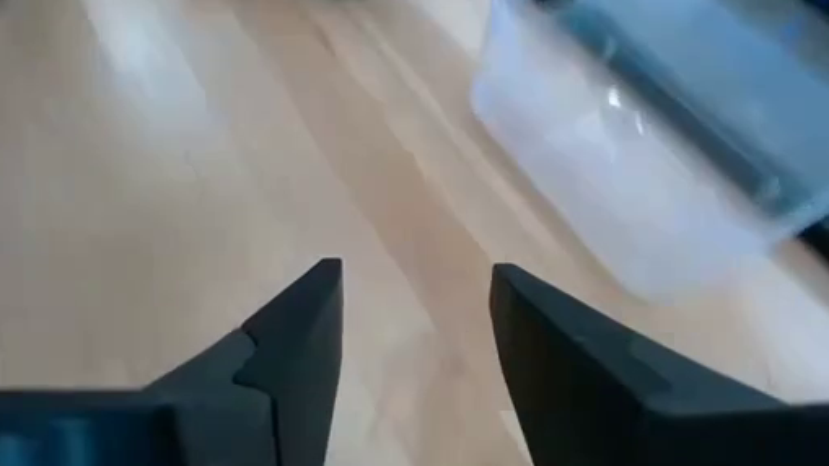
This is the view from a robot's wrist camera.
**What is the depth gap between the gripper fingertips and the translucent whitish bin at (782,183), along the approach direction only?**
211 millimeters.

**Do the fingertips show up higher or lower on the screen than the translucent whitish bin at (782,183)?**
Lower.

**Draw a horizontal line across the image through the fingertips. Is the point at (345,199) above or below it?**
Above.

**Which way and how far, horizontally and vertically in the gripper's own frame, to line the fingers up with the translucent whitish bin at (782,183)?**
Right 251 millimeters / down 46 millimeters.

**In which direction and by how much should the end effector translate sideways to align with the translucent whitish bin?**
Right 251 millimeters.

